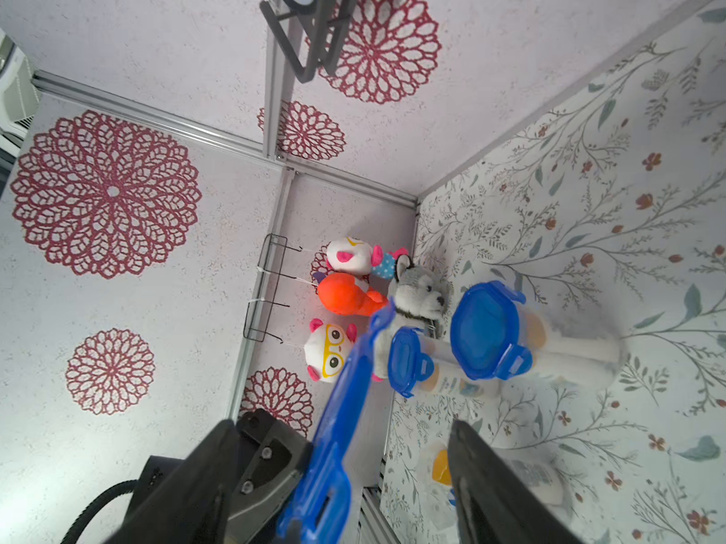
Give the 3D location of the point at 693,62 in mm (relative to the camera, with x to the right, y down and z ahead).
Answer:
(323, -192, 317)

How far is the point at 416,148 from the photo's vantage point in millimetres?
686

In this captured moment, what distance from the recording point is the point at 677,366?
11.16 inches

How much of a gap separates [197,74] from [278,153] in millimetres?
246

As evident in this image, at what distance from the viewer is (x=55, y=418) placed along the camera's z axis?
1.962 feet

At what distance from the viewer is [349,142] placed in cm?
70.3

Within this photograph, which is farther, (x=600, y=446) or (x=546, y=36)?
(x=546, y=36)

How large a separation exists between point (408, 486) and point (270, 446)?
1.743 ft

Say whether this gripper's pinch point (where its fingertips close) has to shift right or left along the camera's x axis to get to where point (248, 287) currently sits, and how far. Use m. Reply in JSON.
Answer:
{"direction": "left", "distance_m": 0.286}

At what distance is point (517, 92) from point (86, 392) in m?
0.996

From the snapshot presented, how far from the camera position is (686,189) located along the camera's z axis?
303 mm

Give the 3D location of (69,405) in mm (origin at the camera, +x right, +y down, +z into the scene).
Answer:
(-625, 265, 608)

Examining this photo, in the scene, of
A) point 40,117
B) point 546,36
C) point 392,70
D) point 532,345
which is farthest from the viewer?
point 40,117

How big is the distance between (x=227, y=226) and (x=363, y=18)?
52.7 cm

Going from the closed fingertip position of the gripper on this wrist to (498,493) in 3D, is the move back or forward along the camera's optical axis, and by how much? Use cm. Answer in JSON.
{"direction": "back", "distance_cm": 2.6}

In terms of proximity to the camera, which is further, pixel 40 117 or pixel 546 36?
pixel 40 117

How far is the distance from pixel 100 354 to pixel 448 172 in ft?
2.911

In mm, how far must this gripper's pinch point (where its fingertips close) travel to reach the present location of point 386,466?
719

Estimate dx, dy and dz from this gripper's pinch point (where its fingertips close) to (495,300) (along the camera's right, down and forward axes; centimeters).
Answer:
(12.9, -2.4, 20.0)

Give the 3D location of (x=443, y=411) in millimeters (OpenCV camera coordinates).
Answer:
(144, 235, 565)

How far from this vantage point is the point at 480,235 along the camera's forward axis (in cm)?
56.9

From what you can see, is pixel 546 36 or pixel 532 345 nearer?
pixel 532 345

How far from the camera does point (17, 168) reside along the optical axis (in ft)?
2.020

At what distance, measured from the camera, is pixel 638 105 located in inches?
14.08

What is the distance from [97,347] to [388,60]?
799mm

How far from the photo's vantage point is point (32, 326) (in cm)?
60.0

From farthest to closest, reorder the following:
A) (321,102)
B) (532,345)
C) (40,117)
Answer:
(40,117), (321,102), (532,345)
